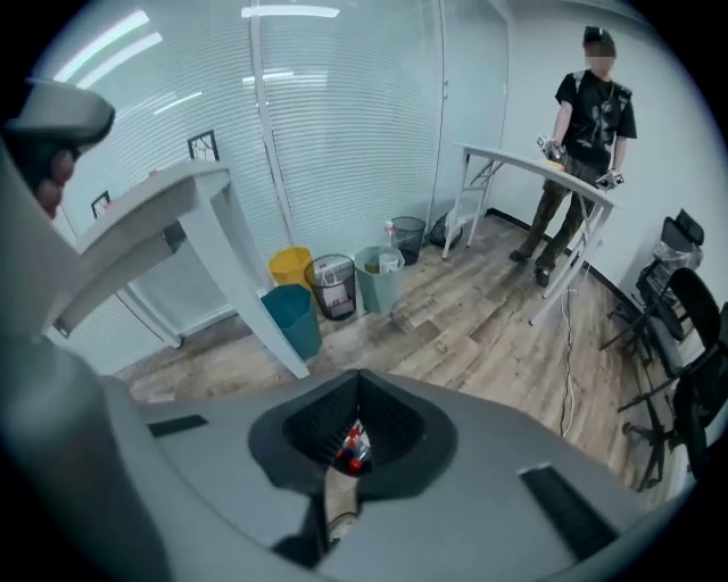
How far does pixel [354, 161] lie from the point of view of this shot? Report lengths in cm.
~77.9 cm.
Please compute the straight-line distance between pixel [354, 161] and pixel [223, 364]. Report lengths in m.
~1.216 m.
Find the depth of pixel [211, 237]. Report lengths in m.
~0.221 m.
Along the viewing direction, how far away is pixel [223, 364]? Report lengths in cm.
~66.5 cm.
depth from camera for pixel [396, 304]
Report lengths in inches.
~35.5 in.
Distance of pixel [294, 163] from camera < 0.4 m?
No.
